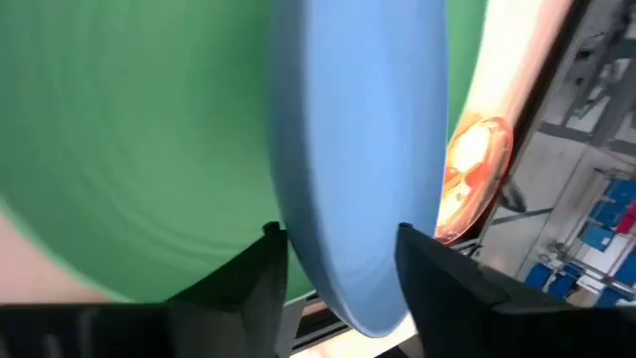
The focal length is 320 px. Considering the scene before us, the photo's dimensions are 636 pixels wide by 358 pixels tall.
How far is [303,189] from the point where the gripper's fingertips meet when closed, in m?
0.03

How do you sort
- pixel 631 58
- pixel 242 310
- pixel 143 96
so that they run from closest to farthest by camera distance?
pixel 242 310
pixel 143 96
pixel 631 58

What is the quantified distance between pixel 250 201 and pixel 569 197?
4227 millimetres

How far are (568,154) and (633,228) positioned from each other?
1.11m

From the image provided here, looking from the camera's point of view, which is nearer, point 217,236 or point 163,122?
point 163,122

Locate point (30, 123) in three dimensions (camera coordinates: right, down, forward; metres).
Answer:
(-0.114, -0.023, 0.127)

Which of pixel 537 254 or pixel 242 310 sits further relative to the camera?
pixel 537 254

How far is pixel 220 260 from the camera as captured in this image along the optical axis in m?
0.21

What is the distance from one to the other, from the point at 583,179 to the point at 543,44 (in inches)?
158.71

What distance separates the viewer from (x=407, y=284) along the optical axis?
0.10 metres

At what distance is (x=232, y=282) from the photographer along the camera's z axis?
6.5 centimetres

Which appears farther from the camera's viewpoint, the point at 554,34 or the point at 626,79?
the point at 626,79

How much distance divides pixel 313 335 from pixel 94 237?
197 millimetres

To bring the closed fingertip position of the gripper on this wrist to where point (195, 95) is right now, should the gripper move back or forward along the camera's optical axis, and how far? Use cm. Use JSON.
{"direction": "forward", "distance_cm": 5.1}

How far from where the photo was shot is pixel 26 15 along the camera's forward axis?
115 millimetres

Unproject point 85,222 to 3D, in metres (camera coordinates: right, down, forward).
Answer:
(-0.111, 0.020, 0.154)

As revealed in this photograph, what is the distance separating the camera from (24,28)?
0.12m

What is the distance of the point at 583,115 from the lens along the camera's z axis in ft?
8.29

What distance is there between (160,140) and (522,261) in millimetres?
4202

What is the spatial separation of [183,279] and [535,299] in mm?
189

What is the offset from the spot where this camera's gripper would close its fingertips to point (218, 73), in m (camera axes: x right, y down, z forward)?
(-0.060, -0.073, 0.053)

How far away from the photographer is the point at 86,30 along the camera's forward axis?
12.6cm

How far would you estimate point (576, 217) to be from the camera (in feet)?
11.71

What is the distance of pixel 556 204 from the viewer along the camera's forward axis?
11.095ft

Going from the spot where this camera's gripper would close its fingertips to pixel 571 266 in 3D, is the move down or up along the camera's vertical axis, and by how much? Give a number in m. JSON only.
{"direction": "down", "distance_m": 0.915}

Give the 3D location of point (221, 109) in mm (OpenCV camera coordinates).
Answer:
(-50, -37, 171)

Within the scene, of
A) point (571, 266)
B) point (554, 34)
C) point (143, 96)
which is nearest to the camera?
point (143, 96)
